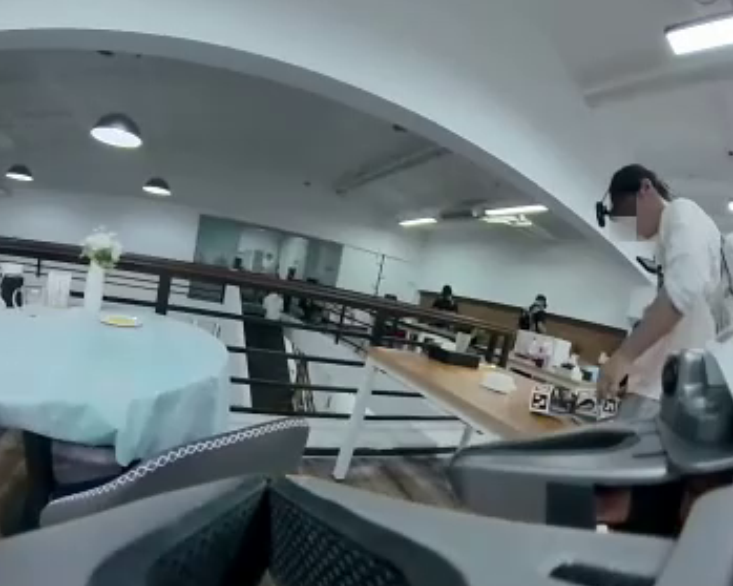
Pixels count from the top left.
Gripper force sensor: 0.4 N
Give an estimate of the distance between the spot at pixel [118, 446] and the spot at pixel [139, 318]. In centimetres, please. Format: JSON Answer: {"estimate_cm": 74.9}
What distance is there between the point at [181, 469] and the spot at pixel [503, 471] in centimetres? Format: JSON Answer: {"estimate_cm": 28.2}
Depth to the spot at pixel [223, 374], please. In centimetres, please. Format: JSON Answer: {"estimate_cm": 76.5}
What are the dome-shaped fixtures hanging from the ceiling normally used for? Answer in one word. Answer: Lighting
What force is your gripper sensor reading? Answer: 0.4 N
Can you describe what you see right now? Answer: An indoor space with a cloth-covered round table on the left, a dark railing across the middle, and a person in a white shirt standing at a wooden-topped table on the right.
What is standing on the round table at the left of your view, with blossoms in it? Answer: A white flower vase
